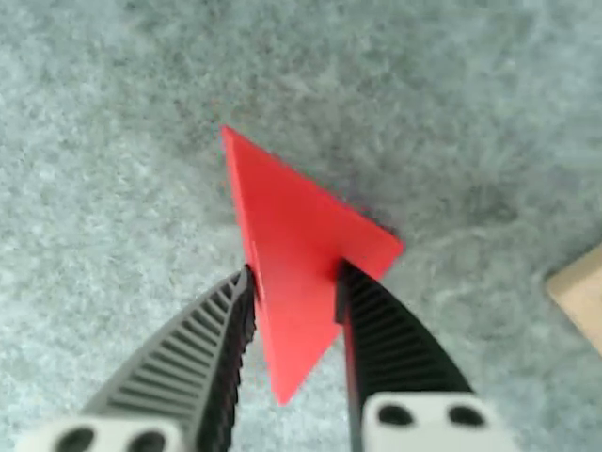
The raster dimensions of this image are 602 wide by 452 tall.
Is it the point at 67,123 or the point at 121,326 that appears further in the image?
the point at 121,326

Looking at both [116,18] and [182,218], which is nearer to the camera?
[116,18]

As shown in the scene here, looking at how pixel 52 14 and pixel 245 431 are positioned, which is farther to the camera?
pixel 245 431

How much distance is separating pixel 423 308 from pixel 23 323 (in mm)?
143

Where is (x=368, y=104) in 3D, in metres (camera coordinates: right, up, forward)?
(0.019, 0.035, 0.119)

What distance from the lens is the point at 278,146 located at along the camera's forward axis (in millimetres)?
125

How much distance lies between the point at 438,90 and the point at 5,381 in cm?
19.0

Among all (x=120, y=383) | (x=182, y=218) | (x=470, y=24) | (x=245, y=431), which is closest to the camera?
(x=120, y=383)

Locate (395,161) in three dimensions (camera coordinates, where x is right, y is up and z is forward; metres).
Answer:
(0.029, 0.020, 0.126)

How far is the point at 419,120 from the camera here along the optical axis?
12.1cm

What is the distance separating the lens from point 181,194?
0.133 meters

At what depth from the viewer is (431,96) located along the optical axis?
118 mm

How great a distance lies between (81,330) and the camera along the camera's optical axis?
0.154 metres

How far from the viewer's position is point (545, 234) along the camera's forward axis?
0.132 m

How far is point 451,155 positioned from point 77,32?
0.110 m

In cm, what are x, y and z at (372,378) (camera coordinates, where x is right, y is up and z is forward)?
(1.5, -3.0, 8.6)

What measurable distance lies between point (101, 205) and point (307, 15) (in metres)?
0.084

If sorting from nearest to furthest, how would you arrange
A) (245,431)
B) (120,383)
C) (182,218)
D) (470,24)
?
(120,383), (470,24), (182,218), (245,431)

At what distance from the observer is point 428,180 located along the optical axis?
0.128m

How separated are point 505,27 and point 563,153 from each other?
40 millimetres

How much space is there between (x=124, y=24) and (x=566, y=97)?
0.397 feet

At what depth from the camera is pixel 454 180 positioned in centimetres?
12.8

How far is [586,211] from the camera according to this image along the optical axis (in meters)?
0.128
